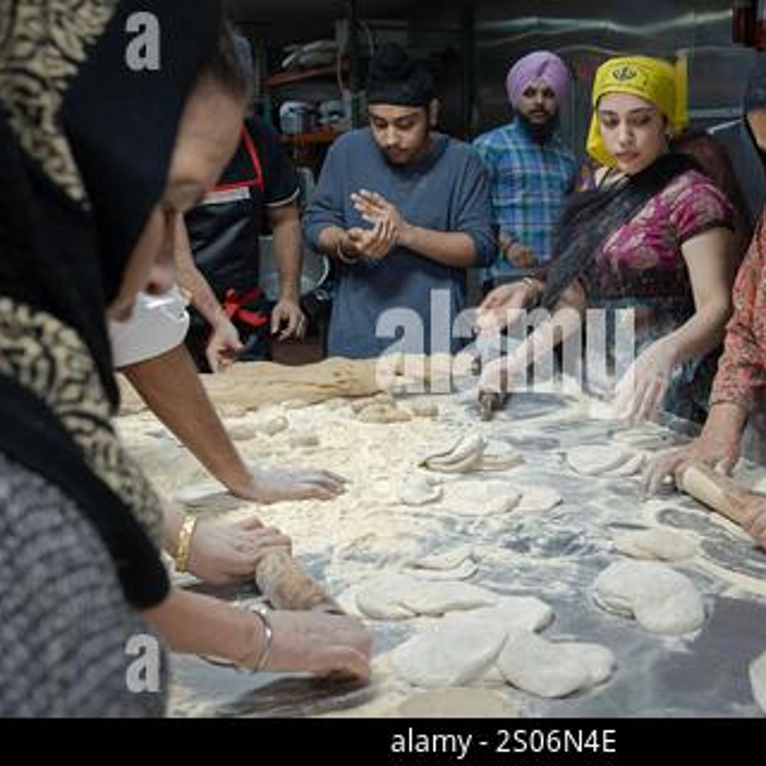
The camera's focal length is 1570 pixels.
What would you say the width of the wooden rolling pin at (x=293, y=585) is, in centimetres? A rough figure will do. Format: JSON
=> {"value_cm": 5}
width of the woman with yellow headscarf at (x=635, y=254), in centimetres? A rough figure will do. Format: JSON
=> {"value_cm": 46}
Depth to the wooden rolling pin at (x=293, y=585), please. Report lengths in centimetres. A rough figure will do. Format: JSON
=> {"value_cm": 189}
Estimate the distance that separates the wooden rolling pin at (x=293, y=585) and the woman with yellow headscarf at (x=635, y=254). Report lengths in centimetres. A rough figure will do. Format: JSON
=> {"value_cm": 133}
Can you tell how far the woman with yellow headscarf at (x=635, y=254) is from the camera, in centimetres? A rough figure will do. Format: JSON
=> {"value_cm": 302}
